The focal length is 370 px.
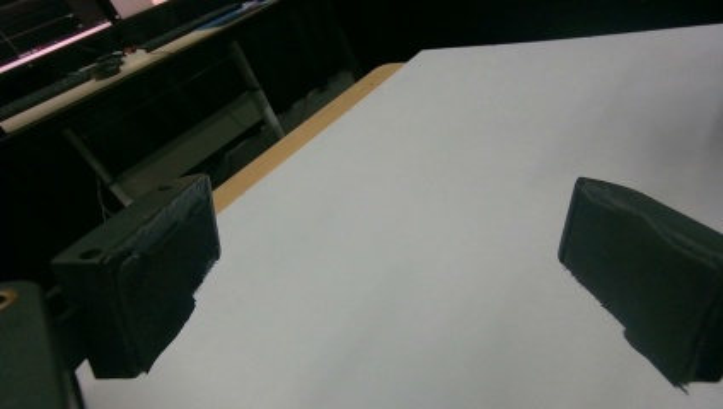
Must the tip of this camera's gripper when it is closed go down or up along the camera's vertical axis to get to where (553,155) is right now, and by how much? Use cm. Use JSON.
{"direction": "up", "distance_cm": 4.4}

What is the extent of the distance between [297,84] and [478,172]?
2.278 meters

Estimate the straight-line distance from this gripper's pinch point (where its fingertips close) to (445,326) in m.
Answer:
0.143

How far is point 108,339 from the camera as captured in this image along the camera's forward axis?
63 millimetres

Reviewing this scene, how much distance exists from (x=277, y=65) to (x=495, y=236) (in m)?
2.274

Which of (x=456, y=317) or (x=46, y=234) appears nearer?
(x=456, y=317)

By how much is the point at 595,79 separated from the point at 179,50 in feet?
3.456

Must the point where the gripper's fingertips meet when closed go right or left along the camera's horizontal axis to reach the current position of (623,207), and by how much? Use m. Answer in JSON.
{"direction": "right", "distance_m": 0.042}

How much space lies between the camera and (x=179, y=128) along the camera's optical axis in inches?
64.06

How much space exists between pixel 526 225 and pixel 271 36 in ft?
7.477

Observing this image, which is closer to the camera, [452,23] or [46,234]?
[452,23]

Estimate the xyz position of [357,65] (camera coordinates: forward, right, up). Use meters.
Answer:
(1.611, -0.018, 0.608)

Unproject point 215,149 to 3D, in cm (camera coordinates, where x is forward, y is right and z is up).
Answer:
(175.0, -69.0, 26.4)

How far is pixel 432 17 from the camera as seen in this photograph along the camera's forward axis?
3.886 ft

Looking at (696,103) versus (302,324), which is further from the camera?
(696,103)

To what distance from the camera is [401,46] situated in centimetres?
135.3

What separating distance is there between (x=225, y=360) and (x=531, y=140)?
0.316 meters

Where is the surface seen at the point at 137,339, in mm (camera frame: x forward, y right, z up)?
(65, -39, -24)

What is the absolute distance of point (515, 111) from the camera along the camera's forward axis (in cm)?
39.1

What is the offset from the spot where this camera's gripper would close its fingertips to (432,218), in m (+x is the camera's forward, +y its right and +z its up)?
(0.193, 0.048, -0.010)

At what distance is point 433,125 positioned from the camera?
42.3 centimetres

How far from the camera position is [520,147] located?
1.119ft

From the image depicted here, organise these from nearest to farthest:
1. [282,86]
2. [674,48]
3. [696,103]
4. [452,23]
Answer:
[696,103] < [674,48] < [452,23] < [282,86]

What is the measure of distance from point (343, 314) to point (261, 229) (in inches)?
5.93

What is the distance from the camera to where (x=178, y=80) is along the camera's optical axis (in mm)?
1575

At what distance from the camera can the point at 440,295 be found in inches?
9.64

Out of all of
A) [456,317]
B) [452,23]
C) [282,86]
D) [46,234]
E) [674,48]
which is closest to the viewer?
[456,317]
